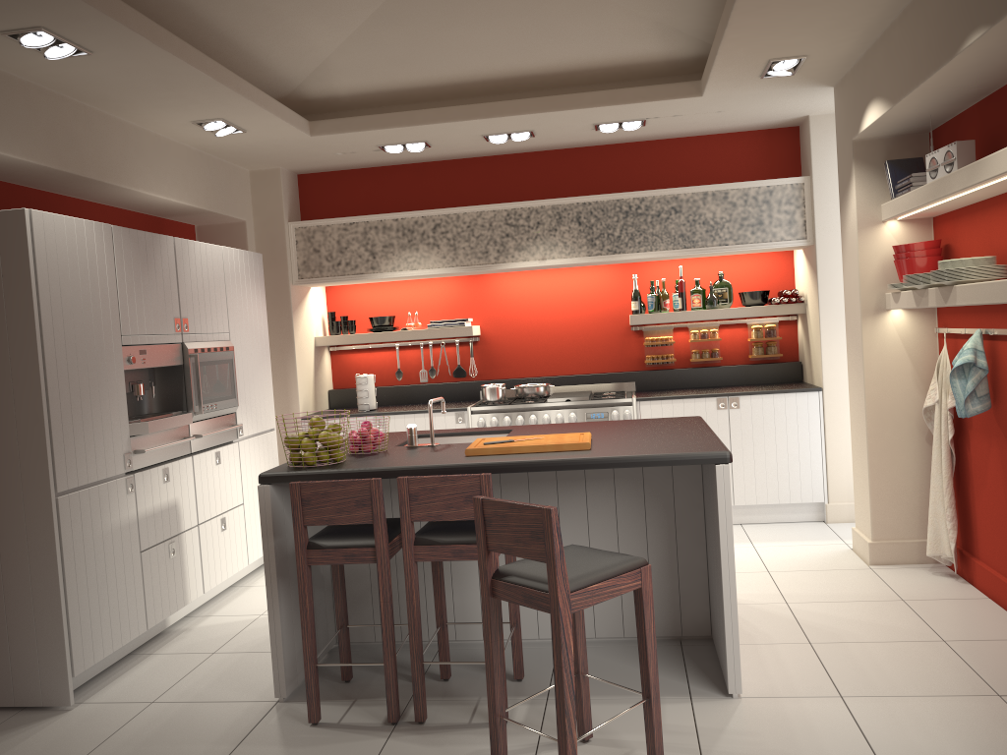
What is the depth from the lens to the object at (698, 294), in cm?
715.6
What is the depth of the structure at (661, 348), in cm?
730.8
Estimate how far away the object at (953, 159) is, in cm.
438.2
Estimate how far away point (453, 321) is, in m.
7.423
